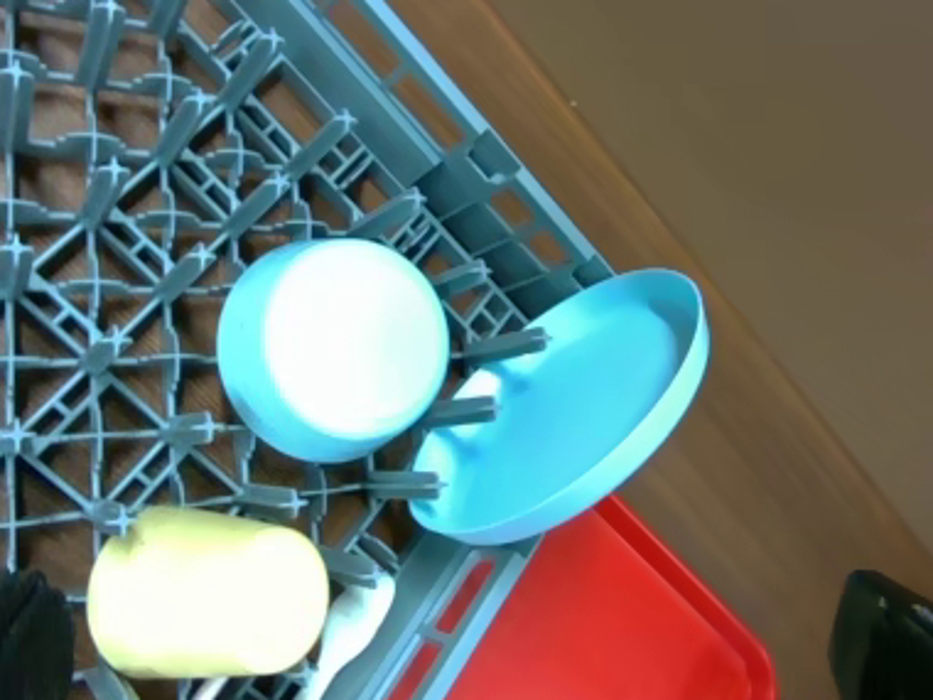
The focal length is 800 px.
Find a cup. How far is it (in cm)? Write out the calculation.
Location: (335, 350)
Opposite edges: (249, 426), (411, 265)
Size in the image = √((411 - 249)² + (426 - 265)²) = 228 px
Real size ≈ 11.1 cm
Depth = focal length · real size / size in the image = 800 · 11.1 / 228 = 38.9 cm
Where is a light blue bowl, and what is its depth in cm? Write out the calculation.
Location: (595, 394)
Opposite edges: (434, 529), (699, 295)
Size in the image = √((699 - 434)² + (529 - 295)²) = 354 px
Real size ≈ 16.9 cm
Depth = focal length · real size / size in the image = 800 · 16.9 / 354 = 38.2 cm
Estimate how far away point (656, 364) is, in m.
0.38
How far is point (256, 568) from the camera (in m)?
0.32
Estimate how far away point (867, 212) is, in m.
0.52
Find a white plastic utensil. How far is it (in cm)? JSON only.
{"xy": [357, 615], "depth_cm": 42.0}
